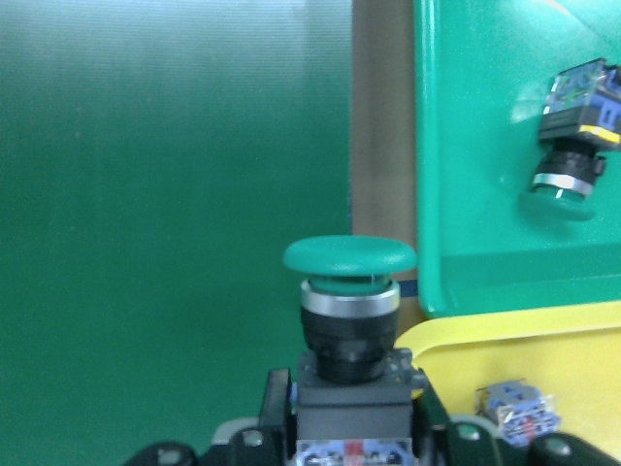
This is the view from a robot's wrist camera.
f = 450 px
Q1. Depth of the green tray located at x=465, y=194 from the viewer?
A1. 25.7 centimetres

Q2. Depth of the yellow tray located at x=563, y=341 from the viewer?
A2. 27.5 centimetres

Q3. Depth of point x=239, y=432 from the viewer?
A3. 11.3 centimetres

Q4. Depth of point x=429, y=169 from the viewer?
A4. 22.9 centimetres

Q5. Depth of the held button located at x=348, y=257 from the viewer?
A5. 13.1 centimetres

Q6. Depth of point x=587, y=355 from the viewer?
A6. 27.9 centimetres

Q7. What depth would a depth sensor at the camera report for point x=45, y=116?
A7. 16.2 centimetres

Q8. Could you tell me how far apart the held button located at x=348, y=257 and the green tray located at x=465, y=194 really are?
A8. 15.0 centimetres

